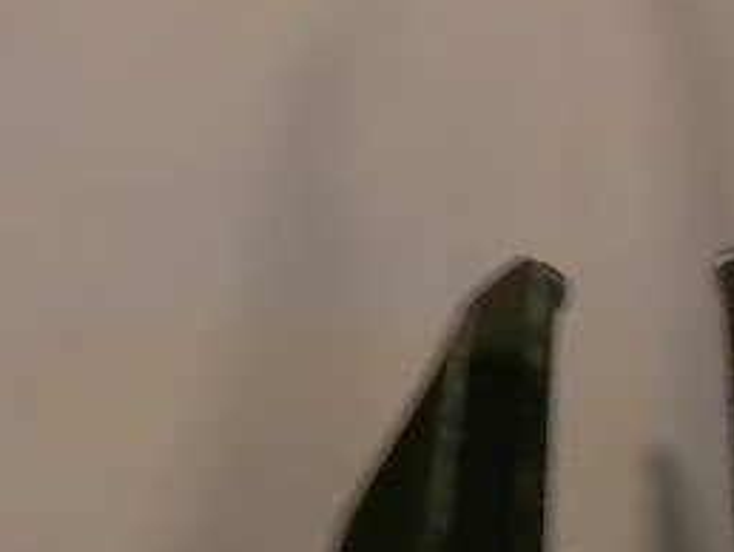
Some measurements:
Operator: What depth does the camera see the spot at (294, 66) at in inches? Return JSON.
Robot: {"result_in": 6.5}
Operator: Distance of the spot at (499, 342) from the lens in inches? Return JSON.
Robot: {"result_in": 3.7}
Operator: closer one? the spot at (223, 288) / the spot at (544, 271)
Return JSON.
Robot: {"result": "spot at (544, 271)"}
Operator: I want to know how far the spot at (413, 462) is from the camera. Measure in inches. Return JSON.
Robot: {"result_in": 3.3}
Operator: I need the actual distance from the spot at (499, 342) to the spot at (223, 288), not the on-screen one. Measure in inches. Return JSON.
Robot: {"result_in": 2.2}
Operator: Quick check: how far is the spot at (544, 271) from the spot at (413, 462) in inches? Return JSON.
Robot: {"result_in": 1.1}
